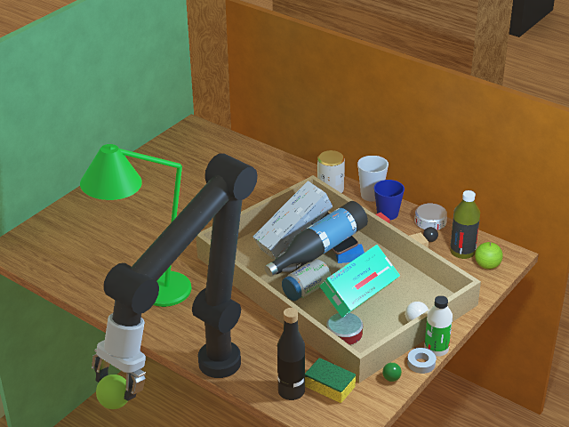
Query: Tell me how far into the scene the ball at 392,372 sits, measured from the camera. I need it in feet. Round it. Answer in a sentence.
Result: The distance between the camera and the ball at 392,372 comes out to 8 ft.
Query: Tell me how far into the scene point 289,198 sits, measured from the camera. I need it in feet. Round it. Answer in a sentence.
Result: The distance between the camera and point 289,198 comes out to 10 ft.
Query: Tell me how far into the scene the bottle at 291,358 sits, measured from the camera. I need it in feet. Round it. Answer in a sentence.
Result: The distance between the camera and the bottle at 291,358 comes out to 8 ft.
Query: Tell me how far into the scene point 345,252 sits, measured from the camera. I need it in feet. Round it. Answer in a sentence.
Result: The distance between the camera and point 345,252 comes out to 9 ft.
